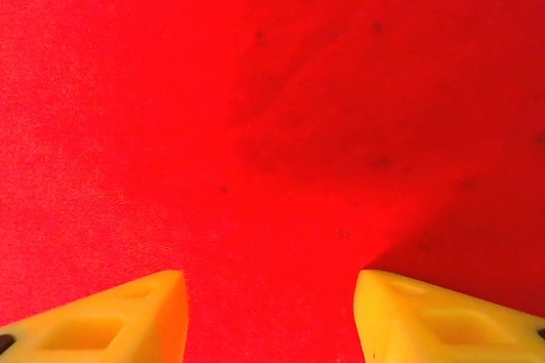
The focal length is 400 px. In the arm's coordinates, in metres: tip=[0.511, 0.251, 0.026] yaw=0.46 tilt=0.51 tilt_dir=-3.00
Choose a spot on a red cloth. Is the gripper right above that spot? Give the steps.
Red cloth: at (268, 95)
Going straight down, the gripper lands at: (294, 262)
Gap right in the picture ≈ -0.006 m
Gap up in the picture ≈ 0.043 m
Picture right, in the arm's axes = (cos(yaw), sin(yaw)) = (cos(0.46), sin(0.46)) = (0.896, 0.444)
Picture up, in the arm's axes = (-sin(yaw), cos(yaw)) = (-0.444, 0.896)
Move = gap right * picture right + gap up * picture up = -0.006 * (0.896, 0.444) + 0.043 * (-0.444, 0.896) = (-0.024, 0.036) m
Goal = tip + move = (0.511, 0.251) + (-0.024, 0.036) = (0.487, 0.287) m
Length of the move = sqrt((-0.024)^2 + 0.036^2) = 0.043 m
Lined up (within 0.02 m)? 0.043 >= 0.02, so no
